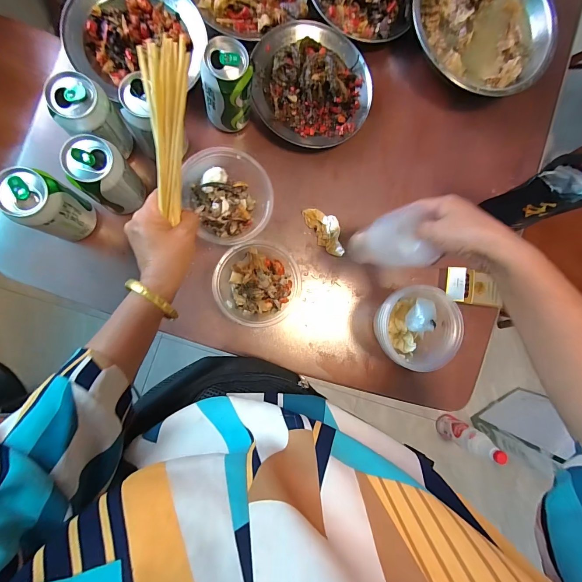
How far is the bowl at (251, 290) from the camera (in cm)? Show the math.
Edges: (212, 283), (301, 283)
Actual size ≈ 13.2 cm
Size in pixels = 301 − 212 = 89 px
Focal length ≈ 320 px
Distance = focal length × actual size ÷ size in pixels = 320 × 13.2 ÷ 89 = 47.5 cm
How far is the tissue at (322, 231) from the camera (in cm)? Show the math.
Edges: (313, 208), (341, 256)
Actual size ≈ 8.9 cm
Size in pixels = √((341 − 313)² + (256 − 208)²) = 56 px
Distance = focal length × actual size ÷ size in pixels = 320 × 8.9 ÷ 56 = 50.9 cm
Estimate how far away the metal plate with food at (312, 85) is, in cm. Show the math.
Edges: (311, 21), (312, 149)
Actual size ≈ 20.0 cm
Size in pixels = √((312 − 311)² + (149 − 21)²) = 128 px
Distance = focal length × actual size ÷ size in pixels = 320 × 20.0 ÷ 128 = 50.0 cm
